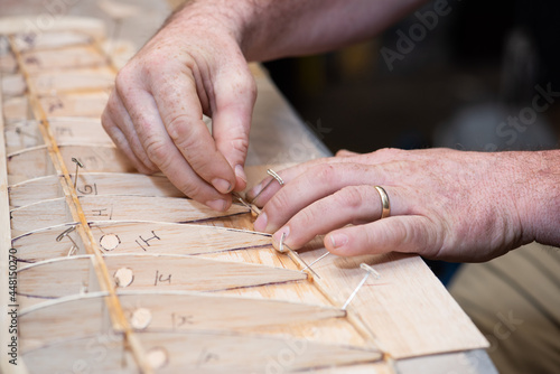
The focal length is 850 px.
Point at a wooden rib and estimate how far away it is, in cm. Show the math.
Location: (184, 318)
Edges: (19, 315), (348, 325)
Apparent span = sqrt((348 - 19)^2 + (325 - 315)^2) = 329 px
Real span ≈ 16.5 cm
Distance from the camera = focal length * real span / apparent span = 850 * 16.5 / 329 = 42.6 cm
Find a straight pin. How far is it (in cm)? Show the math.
Location: (362, 282)
Edges: (343, 309), (372, 268)
Apparent span = sqrt((372 - 343)^2 + (309 - 268)^2) = 50 px
Real span ≈ 2.8 cm
Distance from the camera = focal length * real span / apparent span = 850 * 2.8 / 50 = 47.6 cm
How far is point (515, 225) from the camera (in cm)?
51.5
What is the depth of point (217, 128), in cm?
54.1
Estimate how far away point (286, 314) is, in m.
0.428
